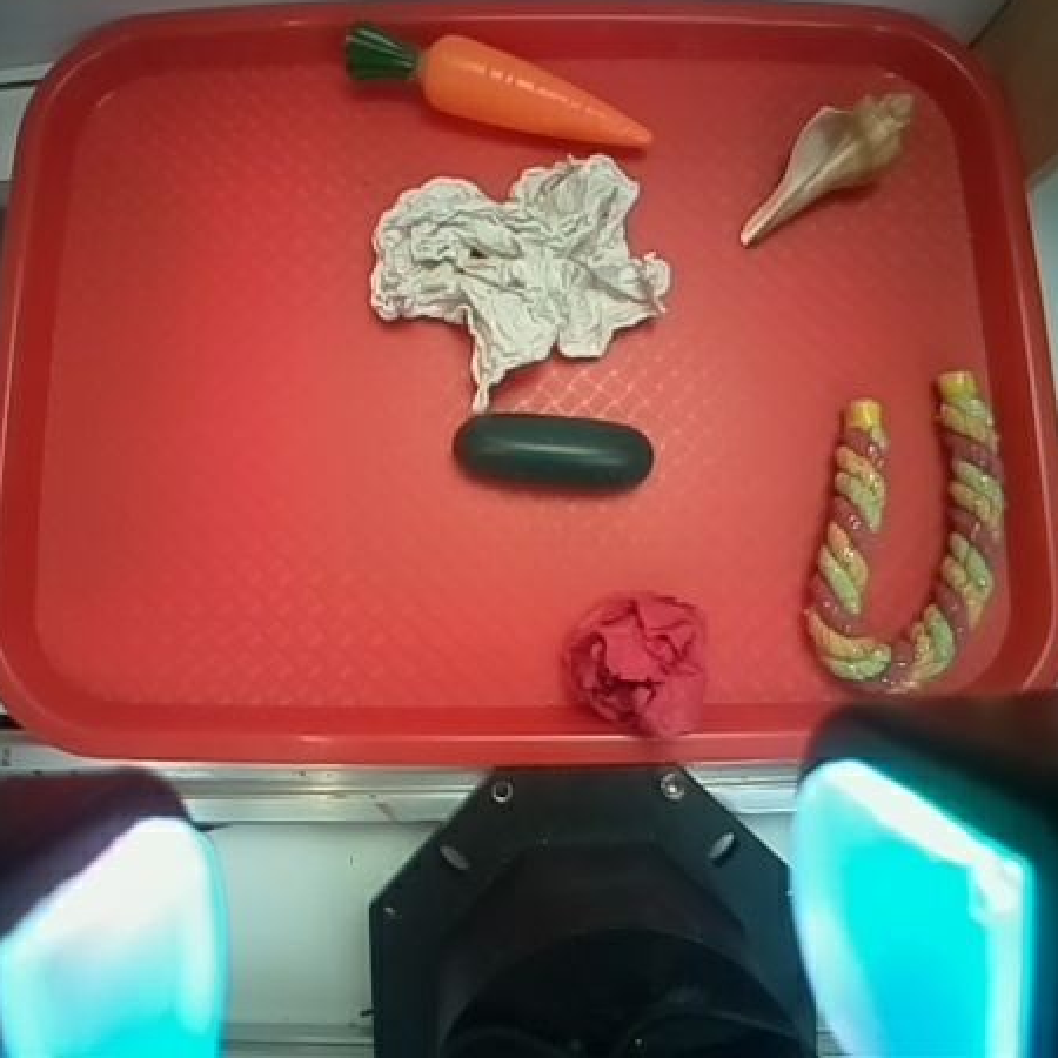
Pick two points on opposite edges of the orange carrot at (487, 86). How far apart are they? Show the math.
True size ≈ 12.7 cm
Endpoints: (347, 40), (650, 141)
Size in the image = sqrt((650 - 347)^2 + (141 - 40)^2) = 319 px
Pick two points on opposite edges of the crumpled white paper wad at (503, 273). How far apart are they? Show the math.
True size ≈ 9.1 cm
Endpoints: (407, 319), (626, 216)
Size in the image = sqrt((626 - 407)^2 + (319 - 216)^2) = 242 px
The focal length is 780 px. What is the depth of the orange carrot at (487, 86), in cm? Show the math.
Depth = focal length * true size / size in the image = 780 * 12.7 / 319 = 31.1 cm
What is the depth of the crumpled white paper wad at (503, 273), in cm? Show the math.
Depth = focal length * true size / size in the image = 780 * 9.1 / 242 = 29.3 cm
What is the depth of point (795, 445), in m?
0.29
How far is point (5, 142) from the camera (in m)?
0.31
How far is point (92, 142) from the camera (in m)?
0.31
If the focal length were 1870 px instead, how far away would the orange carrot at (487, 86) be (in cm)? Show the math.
Depth = focal length * true size / size in the image = 1870 * 12.7 / 319 = 74.4 cm
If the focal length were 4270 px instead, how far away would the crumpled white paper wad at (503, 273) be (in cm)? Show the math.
Depth = focal length * true size / size in the image = 4270 * 9.1 / 242 = 160.6 cm
